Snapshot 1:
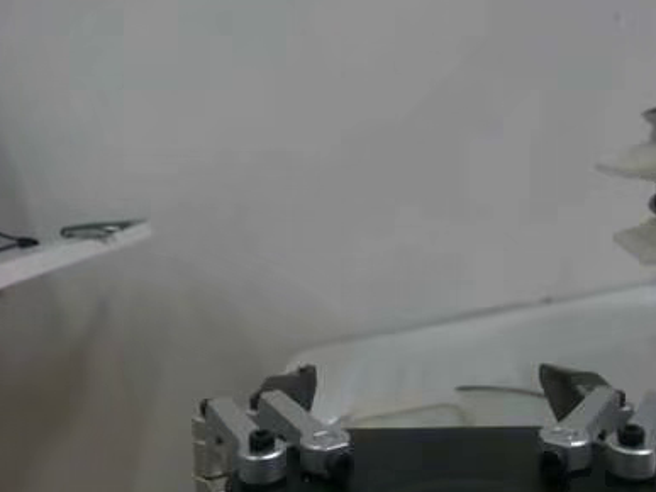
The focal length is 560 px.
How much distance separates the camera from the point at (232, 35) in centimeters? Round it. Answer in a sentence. Seen from the camera, the point at (232, 35) lies at a depth of 71 centimetres.
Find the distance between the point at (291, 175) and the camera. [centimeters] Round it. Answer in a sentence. Seen from the camera, the point at (291, 175) lies at a depth of 73 centimetres.
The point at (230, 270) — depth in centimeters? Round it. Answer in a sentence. The estimated depth of the point at (230, 270) from the camera is 77 centimetres.
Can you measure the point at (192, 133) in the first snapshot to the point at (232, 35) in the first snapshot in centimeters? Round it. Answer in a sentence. The segment joining the point at (192, 133) in the first snapshot and the point at (232, 35) in the first snapshot has a length of 13 centimetres.
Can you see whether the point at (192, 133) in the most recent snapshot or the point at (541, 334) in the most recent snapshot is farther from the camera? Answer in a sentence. Given the point at (192, 133) in the most recent snapshot and the point at (541, 334) in the most recent snapshot, the farther one from the lens is the point at (192, 133) in the most recent snapshot.
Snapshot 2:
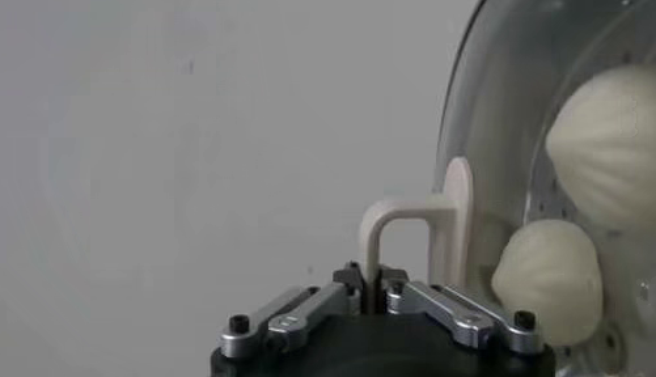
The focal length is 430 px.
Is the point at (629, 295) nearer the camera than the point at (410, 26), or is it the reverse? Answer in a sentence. Looking at the point at (629, 295) and the point at (410, 26), what sits nearer the lens is the point at (629, 295).
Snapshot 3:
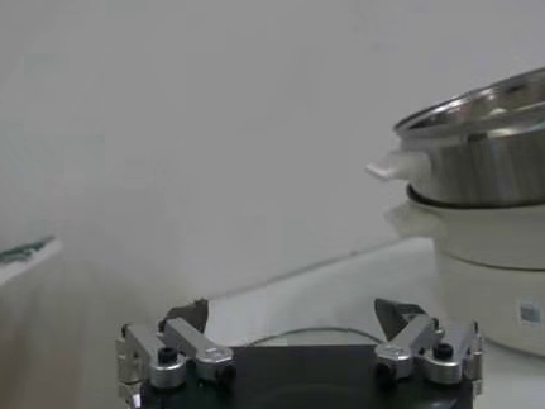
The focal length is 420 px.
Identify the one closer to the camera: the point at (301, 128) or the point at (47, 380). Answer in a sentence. For the point at (301, 128) versus the point at (47, 380), closer to the camera is the point at (301, 128).
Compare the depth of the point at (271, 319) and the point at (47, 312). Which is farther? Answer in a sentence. Of the pair the point at (271, 319) and the point at (47, 312), the one farther out is the point at (47, 312).
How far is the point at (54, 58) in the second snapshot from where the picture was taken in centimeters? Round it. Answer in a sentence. The camera's distance to the point at (54, 58) in the second snapshot comes out to 48 centimetres.
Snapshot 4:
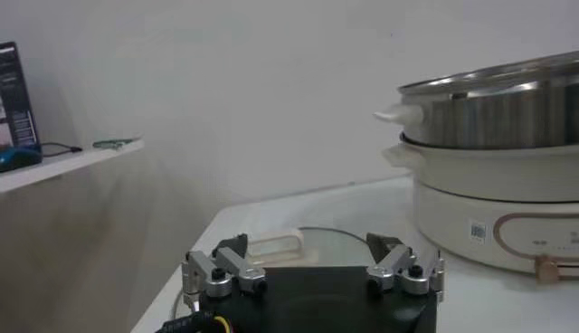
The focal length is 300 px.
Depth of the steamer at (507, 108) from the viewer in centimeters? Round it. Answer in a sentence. The steamer at (507, 108) lies at roughly 28 centimetres from the camera.
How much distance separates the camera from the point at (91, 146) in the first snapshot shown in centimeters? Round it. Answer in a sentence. The camera is separated from the point at (91, 146) in the first snapshot shown by 78 centimetres.
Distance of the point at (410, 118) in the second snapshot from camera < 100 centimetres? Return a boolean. True
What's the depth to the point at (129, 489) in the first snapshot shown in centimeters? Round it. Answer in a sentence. From the lens, the point at (129, 489) in the first snapshot shown is about 87 centimetres away.
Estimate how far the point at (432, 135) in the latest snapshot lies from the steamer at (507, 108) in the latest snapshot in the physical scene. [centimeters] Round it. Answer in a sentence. A string stretched from the steamer at (507, 108) in the latest snapshot to the point at (432, 135) in the latest snapshot would measure 8 centimetres.
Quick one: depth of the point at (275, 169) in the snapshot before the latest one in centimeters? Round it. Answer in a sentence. The camera's distance to the point at (275, 169) in the snapshot before the latest one comes out to 72 centimetres.
